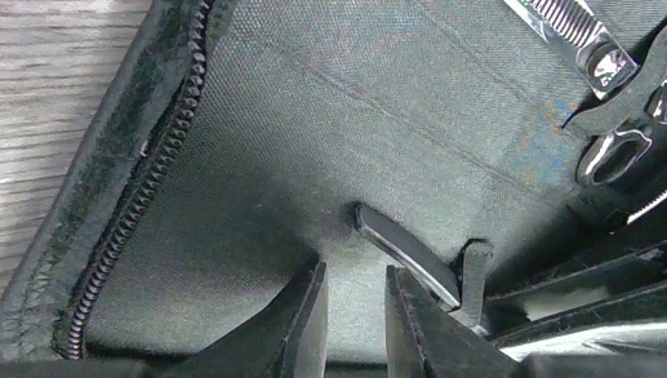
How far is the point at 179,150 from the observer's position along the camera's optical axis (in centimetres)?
10.5

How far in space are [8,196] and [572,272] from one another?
0.180 metres

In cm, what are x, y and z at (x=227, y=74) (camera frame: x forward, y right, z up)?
(10.0, -1.9, 2.0)

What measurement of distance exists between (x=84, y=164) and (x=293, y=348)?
48 millimetres

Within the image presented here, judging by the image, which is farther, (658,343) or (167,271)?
(658,343)

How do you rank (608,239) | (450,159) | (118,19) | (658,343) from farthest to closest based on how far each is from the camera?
(608,239) > (658,343) > (450,159) > (118,19)

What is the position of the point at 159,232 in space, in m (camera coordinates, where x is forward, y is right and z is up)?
(0.115, -0.035, -0.009)

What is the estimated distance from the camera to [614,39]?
0.466 ft

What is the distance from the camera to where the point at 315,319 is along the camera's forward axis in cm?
11.7

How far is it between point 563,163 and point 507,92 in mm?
48

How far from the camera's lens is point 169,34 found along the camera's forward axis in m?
0.092

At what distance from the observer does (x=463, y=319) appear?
0.599 feet

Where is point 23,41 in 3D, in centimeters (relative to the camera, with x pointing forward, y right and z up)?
(8.4, -4.5, 2.1)

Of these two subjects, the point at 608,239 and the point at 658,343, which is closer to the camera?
the point at 658,343

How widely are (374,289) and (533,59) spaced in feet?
0.256

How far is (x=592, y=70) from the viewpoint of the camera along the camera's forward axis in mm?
147

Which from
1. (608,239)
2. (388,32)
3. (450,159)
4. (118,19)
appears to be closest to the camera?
(118,19)

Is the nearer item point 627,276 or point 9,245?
point 9,245

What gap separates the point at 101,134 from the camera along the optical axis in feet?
0.317

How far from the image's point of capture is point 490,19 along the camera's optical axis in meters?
0.122

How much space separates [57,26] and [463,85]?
0.086 m

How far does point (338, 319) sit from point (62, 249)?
8.4 centimetres

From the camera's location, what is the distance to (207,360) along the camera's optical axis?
8.1 centimetres
